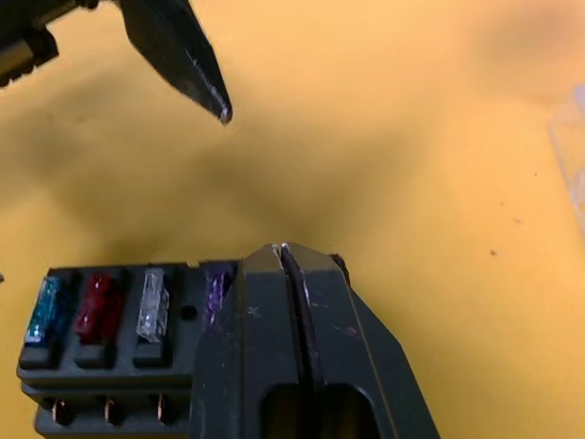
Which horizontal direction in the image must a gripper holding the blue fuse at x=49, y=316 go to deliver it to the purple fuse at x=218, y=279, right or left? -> Right
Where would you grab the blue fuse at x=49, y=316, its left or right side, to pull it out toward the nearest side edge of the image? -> Left
